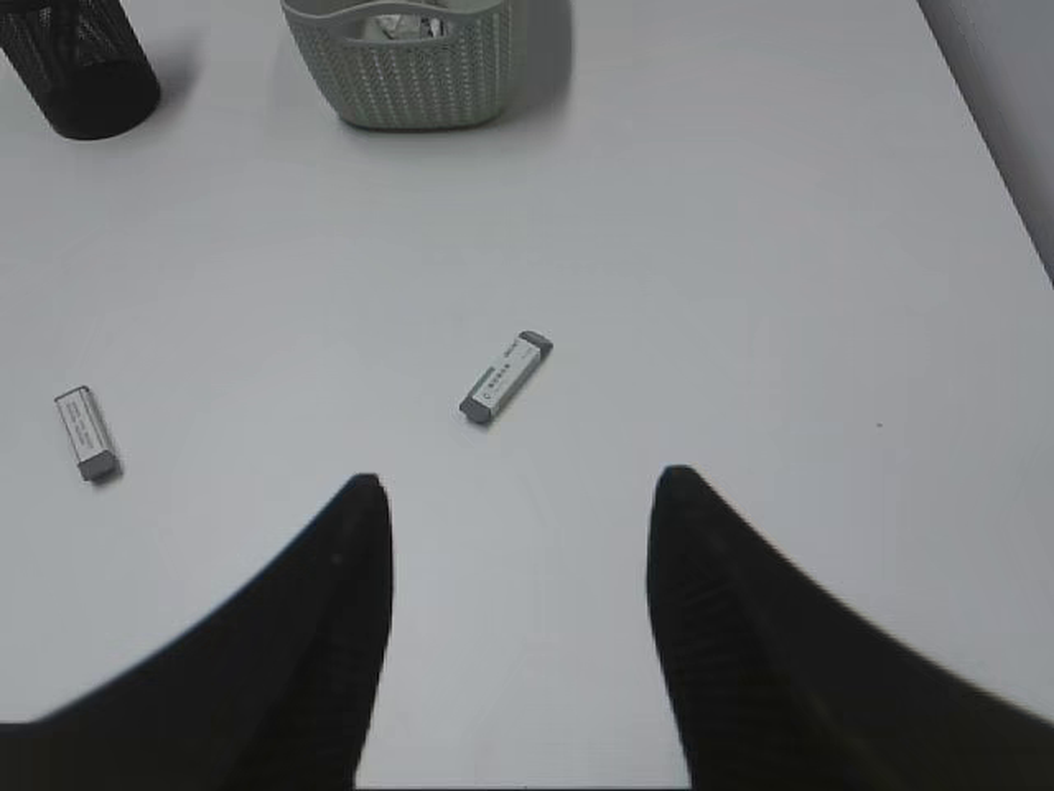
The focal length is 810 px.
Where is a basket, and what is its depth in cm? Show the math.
Position in the image: (452, 81)
Edges: (307, 65), (519, 65)
Size in pixels = 519 − 307 = 212 px
Real size ≈ 13.0 cm
Depth = focal length × real size ÷ size in pixels = 810 × 13.0 ÷ 212 = 49.7 cm
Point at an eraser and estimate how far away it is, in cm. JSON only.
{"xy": [496, 388], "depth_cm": 40.6}
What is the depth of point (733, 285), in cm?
45.0
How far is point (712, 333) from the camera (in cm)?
43.1
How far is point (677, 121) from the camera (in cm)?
53.1
